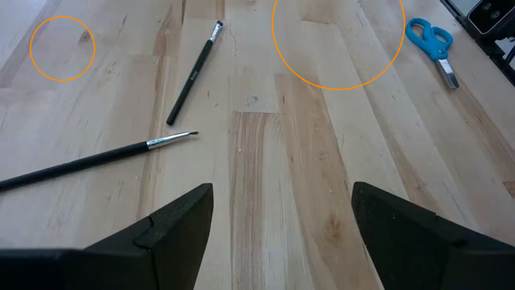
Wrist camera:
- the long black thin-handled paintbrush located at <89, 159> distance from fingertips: 0.131 m.
